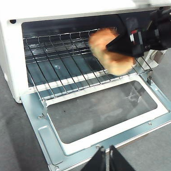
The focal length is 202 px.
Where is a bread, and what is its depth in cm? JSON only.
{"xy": [108, 53], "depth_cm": 39.5}
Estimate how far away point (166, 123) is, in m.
0.41
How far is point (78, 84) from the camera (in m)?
0.43
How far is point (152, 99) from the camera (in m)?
0.51
